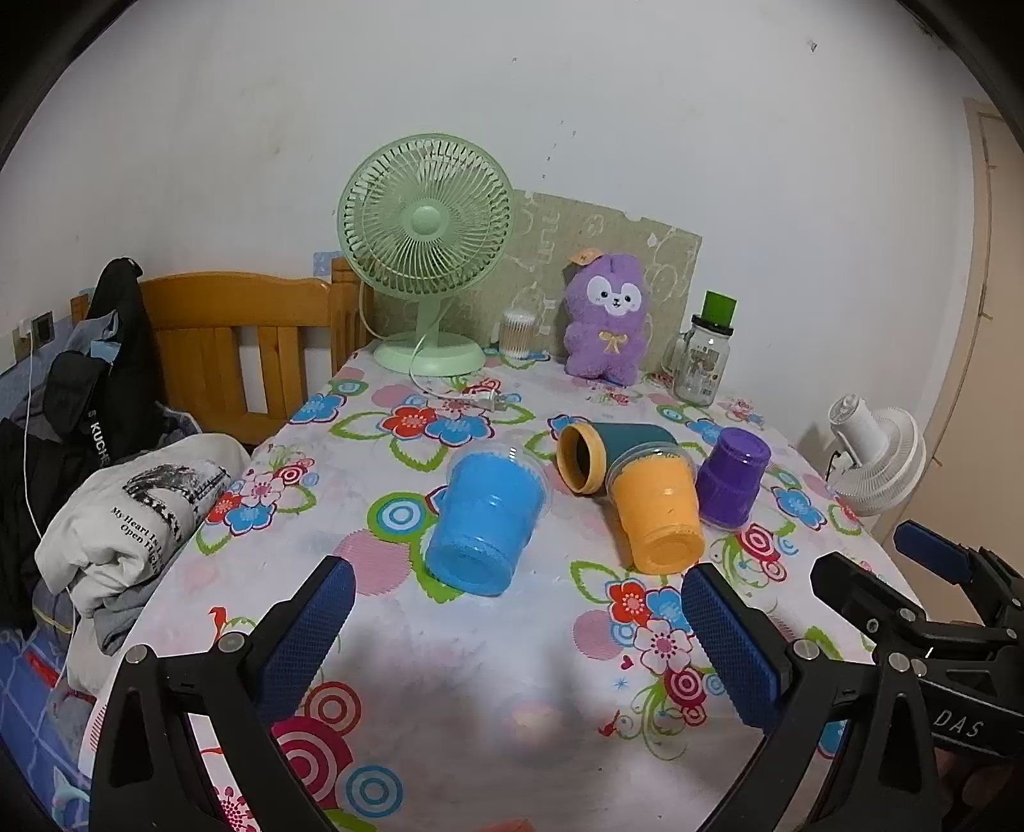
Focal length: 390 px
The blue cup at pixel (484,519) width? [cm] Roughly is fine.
Roughly 6 cm
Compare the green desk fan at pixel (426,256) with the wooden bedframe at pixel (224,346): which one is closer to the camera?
The green desk fan
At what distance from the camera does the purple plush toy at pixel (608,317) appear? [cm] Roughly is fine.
Roughly 57 cm
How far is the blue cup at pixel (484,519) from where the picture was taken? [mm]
Roughly 223 mm
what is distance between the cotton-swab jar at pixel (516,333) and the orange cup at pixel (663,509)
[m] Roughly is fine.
Roughly 0.45 m
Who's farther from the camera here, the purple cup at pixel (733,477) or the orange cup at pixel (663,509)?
The purple cup
